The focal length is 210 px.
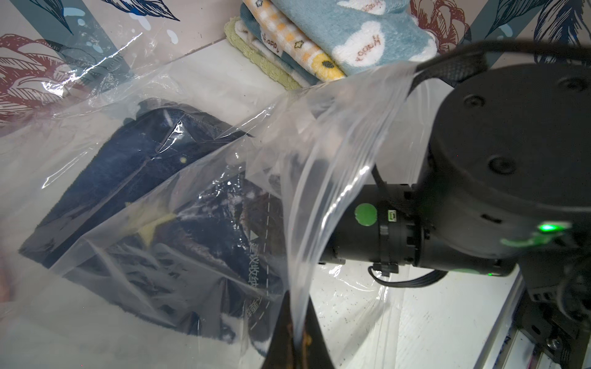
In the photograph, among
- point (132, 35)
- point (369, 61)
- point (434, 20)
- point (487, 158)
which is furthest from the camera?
point (434, 20)

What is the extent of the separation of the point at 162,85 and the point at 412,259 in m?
0.49

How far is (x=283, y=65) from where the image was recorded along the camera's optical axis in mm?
395

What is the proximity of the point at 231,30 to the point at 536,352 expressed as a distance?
70.6 centimetres

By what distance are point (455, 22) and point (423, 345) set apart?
606mm

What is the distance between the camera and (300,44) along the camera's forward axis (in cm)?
32.2

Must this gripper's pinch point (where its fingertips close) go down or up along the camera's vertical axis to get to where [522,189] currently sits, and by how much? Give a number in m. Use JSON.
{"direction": "up", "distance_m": 0.048}

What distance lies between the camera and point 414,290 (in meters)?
0.28

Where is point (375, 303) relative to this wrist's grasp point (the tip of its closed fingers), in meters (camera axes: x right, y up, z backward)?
(0.105, -0.098, -0.173)

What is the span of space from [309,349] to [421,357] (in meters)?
0.28

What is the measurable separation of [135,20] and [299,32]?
33.9 cm

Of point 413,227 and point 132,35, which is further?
point 132,35

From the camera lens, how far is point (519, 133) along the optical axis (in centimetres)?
6.6

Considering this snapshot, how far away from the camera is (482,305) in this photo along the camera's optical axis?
27.7cm

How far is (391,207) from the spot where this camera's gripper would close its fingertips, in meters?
0.09

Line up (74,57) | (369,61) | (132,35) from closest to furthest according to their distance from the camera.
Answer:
(369,61), (74,57), (132,35)

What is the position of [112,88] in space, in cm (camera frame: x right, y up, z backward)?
(-35.4, 16.8, -40.3)

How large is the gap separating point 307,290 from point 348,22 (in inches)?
13.40

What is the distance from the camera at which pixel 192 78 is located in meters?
0.43

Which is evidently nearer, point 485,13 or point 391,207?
point 391,207

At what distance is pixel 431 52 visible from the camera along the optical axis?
314 mm

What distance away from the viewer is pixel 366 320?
0.848 feet

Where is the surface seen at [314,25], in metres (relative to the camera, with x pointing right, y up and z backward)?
(0.029, 0.208, -0.297)

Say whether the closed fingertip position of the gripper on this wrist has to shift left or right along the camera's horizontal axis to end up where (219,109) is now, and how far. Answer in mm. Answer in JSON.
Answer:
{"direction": "left", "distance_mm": 141}

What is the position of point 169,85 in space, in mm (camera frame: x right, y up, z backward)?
(-249, 179, -414)

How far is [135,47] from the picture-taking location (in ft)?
1.39

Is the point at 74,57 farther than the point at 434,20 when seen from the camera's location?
No
